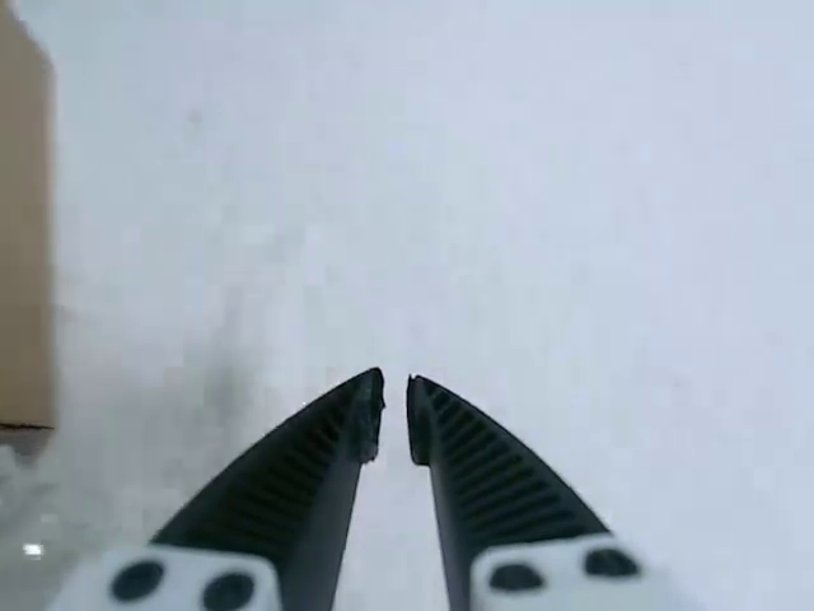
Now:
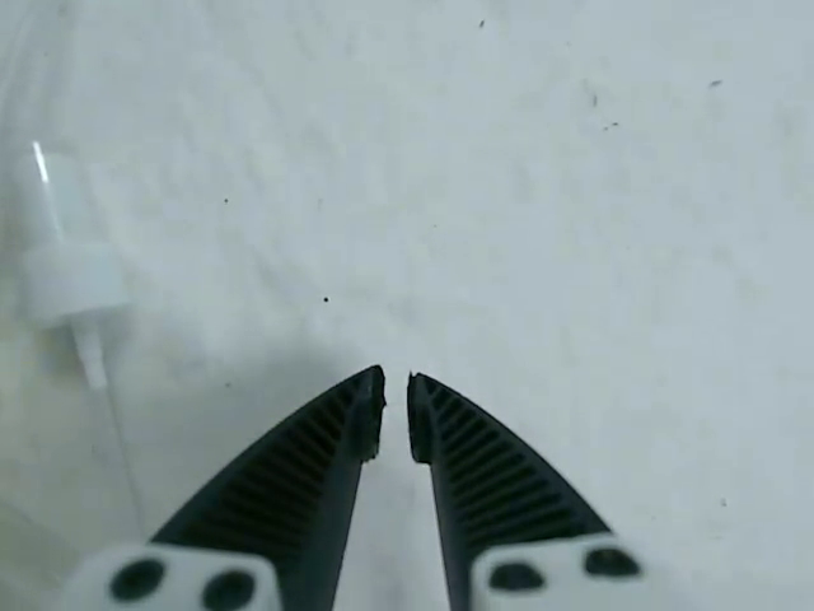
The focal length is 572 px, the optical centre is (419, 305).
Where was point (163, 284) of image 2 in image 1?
hidden
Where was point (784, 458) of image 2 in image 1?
out of view
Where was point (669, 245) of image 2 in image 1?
[719, 485]
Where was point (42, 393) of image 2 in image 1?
hidden
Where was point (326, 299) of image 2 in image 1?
hidden
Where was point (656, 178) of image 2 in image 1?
[710, 431]
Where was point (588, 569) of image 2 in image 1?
on the gripper
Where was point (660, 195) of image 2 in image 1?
[713, 444]
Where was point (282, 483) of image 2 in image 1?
on the gripper
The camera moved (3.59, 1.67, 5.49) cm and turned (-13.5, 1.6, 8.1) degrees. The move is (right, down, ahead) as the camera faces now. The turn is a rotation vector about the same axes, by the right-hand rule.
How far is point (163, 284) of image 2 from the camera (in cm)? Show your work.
Match in image 1: hidden, so can't triangulate
Estimated depth ≈ 15.7 cm
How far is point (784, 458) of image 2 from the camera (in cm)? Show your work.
Match in image 1: out of view, so can't triangulate
Estimated depth ≈ 16.7 cm
